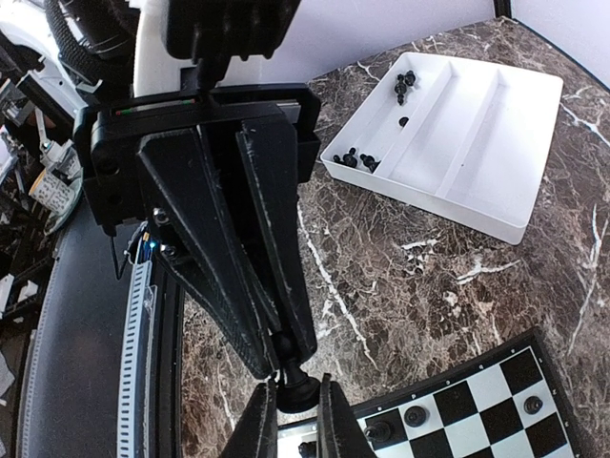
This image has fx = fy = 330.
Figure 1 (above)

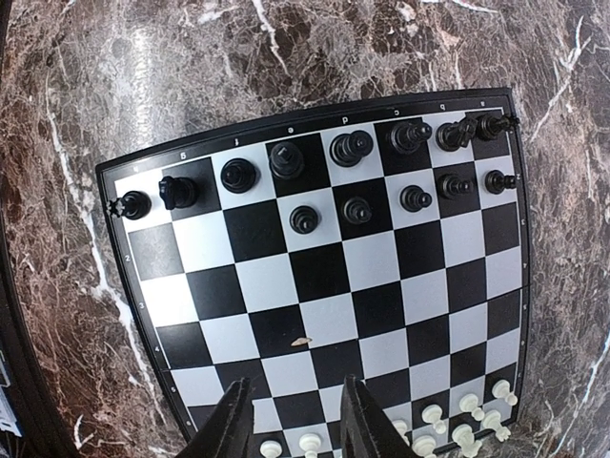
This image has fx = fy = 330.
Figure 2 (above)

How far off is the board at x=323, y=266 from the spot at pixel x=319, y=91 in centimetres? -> 10.8 centimetres.
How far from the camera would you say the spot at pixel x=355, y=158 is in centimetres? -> 16.9 centimetres.
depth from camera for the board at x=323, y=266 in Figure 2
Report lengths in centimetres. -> 18.8 centimetres.
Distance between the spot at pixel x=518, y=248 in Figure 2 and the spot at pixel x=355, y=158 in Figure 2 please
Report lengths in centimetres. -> 13.6 centimetres.
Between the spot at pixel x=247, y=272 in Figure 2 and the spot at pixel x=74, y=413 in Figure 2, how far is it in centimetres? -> 22.7 centimetres.
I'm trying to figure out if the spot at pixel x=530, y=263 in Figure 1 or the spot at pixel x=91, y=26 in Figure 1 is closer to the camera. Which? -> The spot at pixel x=91, y=26 in Figure 1.
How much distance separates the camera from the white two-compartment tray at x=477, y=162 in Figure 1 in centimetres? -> 35.1 centimetres.
